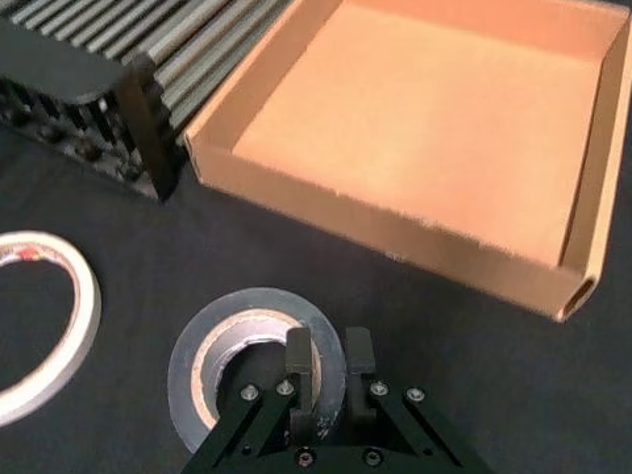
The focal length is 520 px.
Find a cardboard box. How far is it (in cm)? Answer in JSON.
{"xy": [421, 112], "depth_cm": 32.2}
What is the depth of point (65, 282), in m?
0.259
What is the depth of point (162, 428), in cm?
21.4
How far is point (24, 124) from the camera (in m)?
0.326
